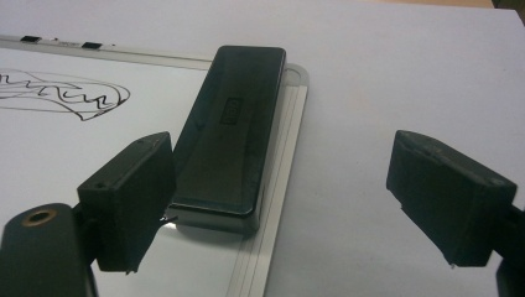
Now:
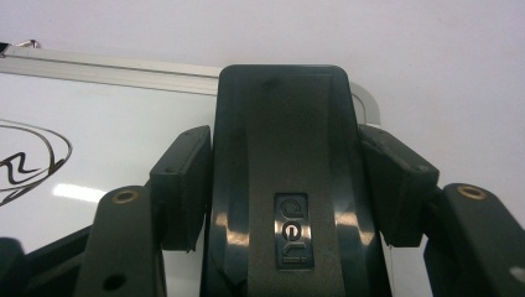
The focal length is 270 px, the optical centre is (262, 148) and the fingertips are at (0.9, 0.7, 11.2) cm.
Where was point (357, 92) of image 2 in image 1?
[296, 68]
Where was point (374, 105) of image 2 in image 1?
[306, 76]
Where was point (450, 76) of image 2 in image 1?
[372, 66]
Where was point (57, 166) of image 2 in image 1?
[121, 102]
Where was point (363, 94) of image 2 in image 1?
[300, 69]
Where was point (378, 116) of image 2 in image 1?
[308, 83]
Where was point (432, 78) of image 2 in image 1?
[359, 67]
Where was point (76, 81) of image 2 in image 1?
[136, 62]
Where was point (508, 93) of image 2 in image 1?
[410, 78]
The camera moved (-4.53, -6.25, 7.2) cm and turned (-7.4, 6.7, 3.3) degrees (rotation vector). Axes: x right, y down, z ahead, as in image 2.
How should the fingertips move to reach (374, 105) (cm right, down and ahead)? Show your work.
Match in image 1: (306, 76)
Lens distortion: small
Without the rotation = (306, 76) rotated by (7.4, -6.7, -3.3) degrees = (270, 37)
Shift in x = 270 - 374 = -104 px
Pixels from centre = 270 - 262 = 8 px
Depth = (focal length · move right - pixels from centre · move ahead) / shift = (270 · (-4.53) - 8 · 7.2) / (-104) = (-1223.1 - 57.6) / (-104) = -1280.7 / (-104) = 12.3 cm
Right of the camera = (x - centre x) · depth / focal length = (374 - 262) · 12.3 / 270 = 5.1 cm
Down from the camera = (y - centre y) · depth / focal length = (105 - 148) · 12.3 / 270 = -2.0 cm
Offset = (right, down, depth) - fingertips = (5.1, -2.0, 12.3) - (0.9, 0.7, 11.2) = (4.2, -2.7, 1.1) cm
Is that point where the fingertips would close? no
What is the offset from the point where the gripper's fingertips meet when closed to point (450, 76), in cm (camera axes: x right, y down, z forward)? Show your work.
Match in image 1: (372, 66)
Lens distortion: small
Without the rotation = (372, 66) rotated by (7.4, -6.7, -3.3) degrees = (335, 25)
Shift in x = 335 - 450 = -115 px
Pixels from centre = 335 - 262 = 73 px
Depth = (focal length · move right - pixels from centre · move ahead) / shift = (270 · (-4.53) - 73 · 7.2) / (-115) = (-1223.1 - 525.6) / (-115) = -1748.7 / (-115) = 15.2 cm
Right of the camera = (x - centre x) · depth / focal length = (450 - 262) · 15.2 / 270 = 10.6 cm
Down from the camera = (y - centre y) · depth / focal length = (76 - 148) · 15.2 / 270 = -4.1 cm
Offset = (right, down, depth) - fingertips = (10.6, -4.1, 15.2) - (0.9, 0.7, 11.2) = (9.7, -4.8, 4.0) cm
Is that point where the fingertips would close? no
